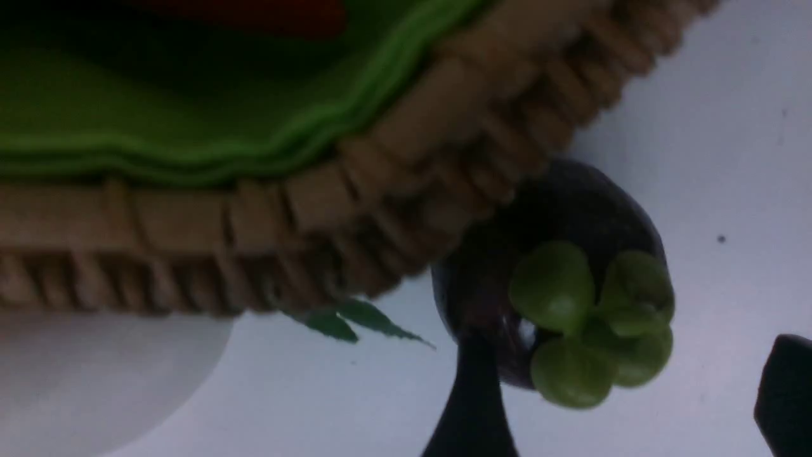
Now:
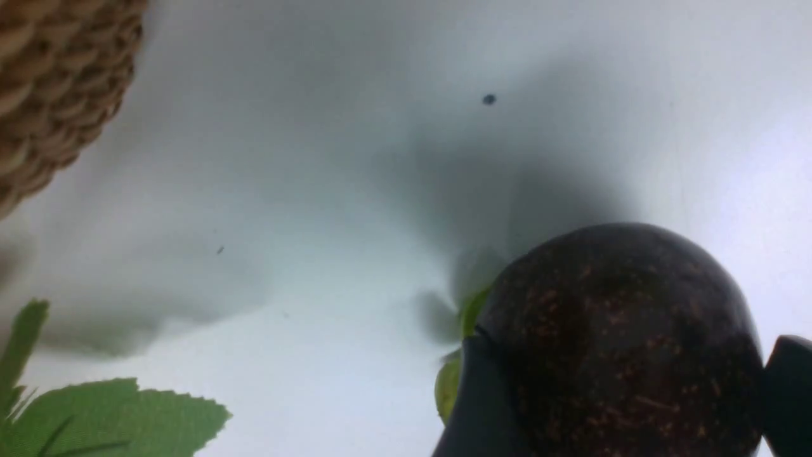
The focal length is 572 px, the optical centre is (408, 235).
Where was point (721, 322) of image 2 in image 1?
on the gripper
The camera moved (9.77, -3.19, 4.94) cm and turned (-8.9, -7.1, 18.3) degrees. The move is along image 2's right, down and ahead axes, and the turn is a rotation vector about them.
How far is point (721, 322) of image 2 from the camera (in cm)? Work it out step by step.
Same point in image 1: it moves with the camera, so can't triangulate
Depth ≈ 10.5 cm
